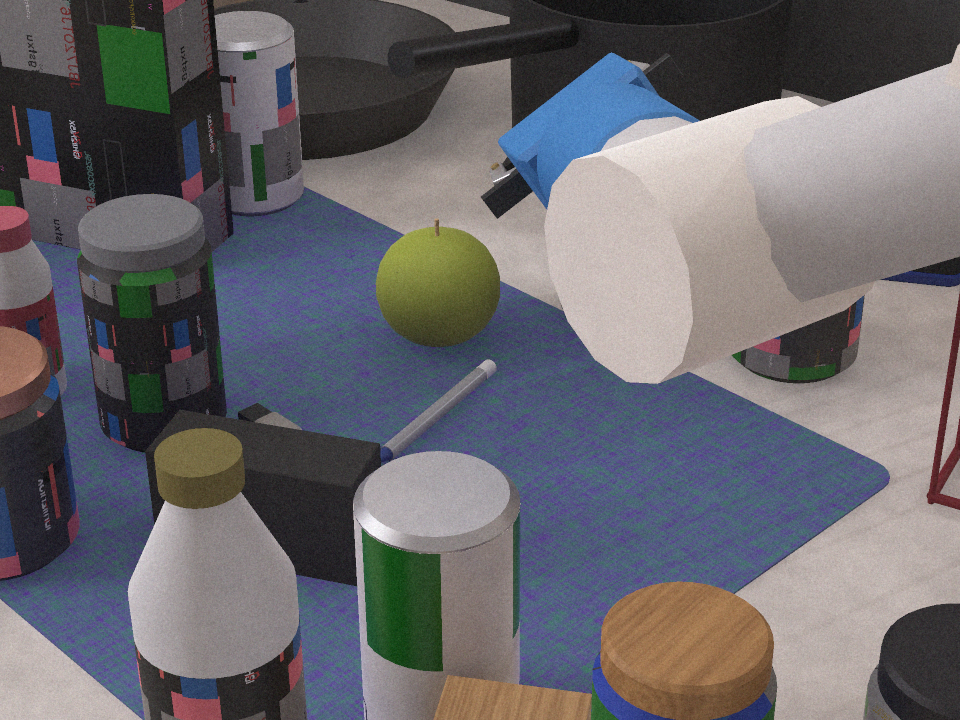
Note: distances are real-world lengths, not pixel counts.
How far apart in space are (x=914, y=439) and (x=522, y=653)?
10.84 inches

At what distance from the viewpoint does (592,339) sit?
696mm

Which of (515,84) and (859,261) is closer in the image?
(859,261)

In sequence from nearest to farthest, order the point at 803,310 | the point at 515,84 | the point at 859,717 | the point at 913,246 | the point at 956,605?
the point at 956,605, the point at 913,246, the point at 803,310, the point at 859,717, the point at 515,84

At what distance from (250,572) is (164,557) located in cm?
3.0

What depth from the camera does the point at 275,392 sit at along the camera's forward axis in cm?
98.7

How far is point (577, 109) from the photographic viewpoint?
795 millimetres

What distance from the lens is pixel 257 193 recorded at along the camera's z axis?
3.815ft

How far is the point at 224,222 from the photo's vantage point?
1.138 metres

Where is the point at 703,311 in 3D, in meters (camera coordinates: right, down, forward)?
(0.081, -0.018, 0.638)

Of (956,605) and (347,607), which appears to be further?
(347,607)

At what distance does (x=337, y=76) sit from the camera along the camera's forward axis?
137.4 centimetres

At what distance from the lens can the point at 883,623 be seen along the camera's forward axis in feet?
2.673

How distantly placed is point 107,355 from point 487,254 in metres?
0.230

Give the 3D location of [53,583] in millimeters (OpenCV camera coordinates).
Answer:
(-204, 107, 842)

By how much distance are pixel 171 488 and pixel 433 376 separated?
41.3 cm

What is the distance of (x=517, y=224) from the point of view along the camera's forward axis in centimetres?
116.6
